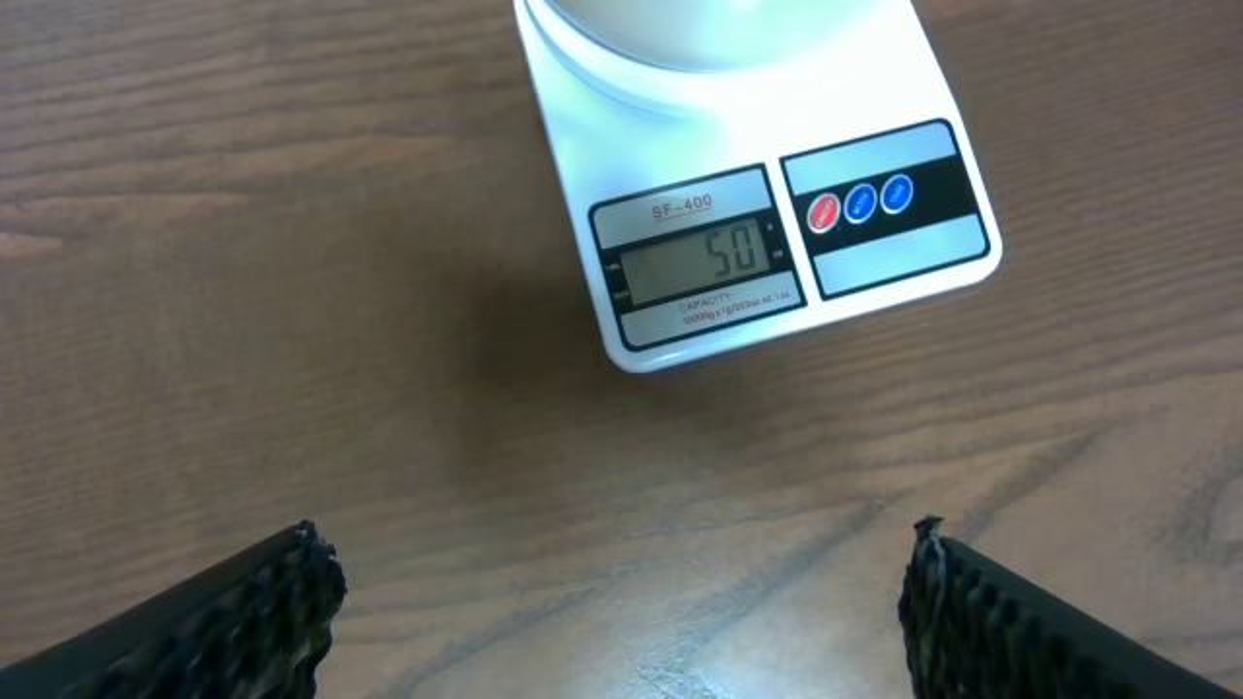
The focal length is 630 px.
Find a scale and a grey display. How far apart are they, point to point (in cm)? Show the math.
Scale: pixel (773, 183), depth: about 23.0 cm
Grey display: pixel (713, 255), depth: about 22.6 cm
Offset across the image: about 3.5 cm
Depth offset = 23.0 - 22.6 = 0.4 cm
Total distance = sqrt(offset across the image^2 + depth offset^2) = sqrt(3.5^2 + 0.4^2) = 3.5 cm
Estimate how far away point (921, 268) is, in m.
0.227
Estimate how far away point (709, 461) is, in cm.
22.7
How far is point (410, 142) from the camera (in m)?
0.254
